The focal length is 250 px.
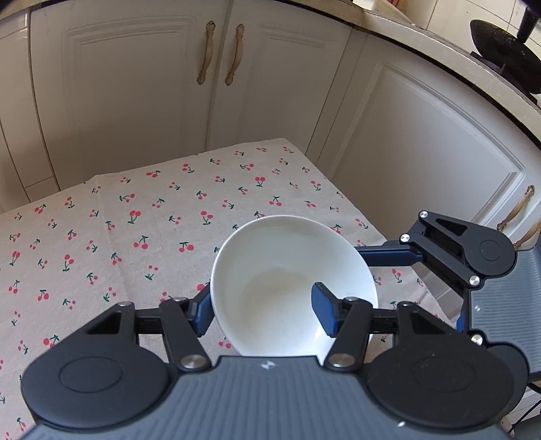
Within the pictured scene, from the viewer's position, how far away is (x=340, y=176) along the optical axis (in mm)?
776

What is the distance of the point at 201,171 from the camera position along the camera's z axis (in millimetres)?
289

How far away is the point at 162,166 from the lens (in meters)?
0.280

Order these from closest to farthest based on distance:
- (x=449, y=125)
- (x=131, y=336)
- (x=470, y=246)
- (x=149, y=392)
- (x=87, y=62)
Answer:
1. (x=149, y=392)
2. (x=131, y=336)
3. (x=470, y=246)
4. (x=87, y=62)
5. (x=449, y=125)

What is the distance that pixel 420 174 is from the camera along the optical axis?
1.799ft

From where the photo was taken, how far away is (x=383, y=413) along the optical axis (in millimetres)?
39

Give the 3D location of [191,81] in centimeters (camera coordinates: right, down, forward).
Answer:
(-15.9, -30.3, 44.5)

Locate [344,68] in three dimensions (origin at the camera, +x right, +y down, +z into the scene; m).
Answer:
(0.221, -0.462, 0.605)

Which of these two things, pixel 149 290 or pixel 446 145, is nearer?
pixel 149 290

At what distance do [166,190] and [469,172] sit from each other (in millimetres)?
604

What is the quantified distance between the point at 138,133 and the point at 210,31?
259 mm

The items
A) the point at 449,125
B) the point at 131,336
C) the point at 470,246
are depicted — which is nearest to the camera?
the point at 131,336

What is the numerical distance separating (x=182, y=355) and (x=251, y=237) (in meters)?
0.111

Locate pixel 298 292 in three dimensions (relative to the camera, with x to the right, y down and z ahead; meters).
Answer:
(0.022, 0.047, 0.179)

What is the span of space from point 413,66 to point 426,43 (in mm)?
89

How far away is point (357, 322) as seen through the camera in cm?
8.1

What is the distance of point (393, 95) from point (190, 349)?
2.247 feet

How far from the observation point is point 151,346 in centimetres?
15.9

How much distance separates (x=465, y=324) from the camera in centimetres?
9.9

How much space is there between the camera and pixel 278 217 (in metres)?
0.173

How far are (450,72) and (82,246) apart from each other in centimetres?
70.9

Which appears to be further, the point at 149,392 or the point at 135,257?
the point at 135,257

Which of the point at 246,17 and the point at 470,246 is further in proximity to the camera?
the point at 246,17
